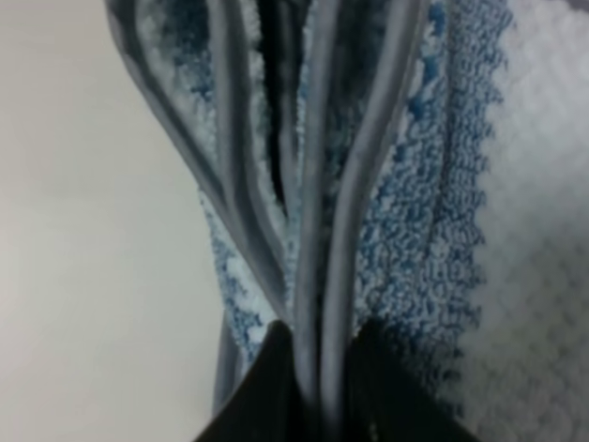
Question: Give me the depth of pixel [7, 334].
Answer: 198 mm.

Question: Can you tell me whether pixel [121, 339] or pixel [498, 312] is closer to the camera?
Answer: Pixel [498, 312].

Question: Which is nearer to the camera, would you say: pixel [160, 431] or pixel [551, 253]?
Answer: Pixel [551, 253].

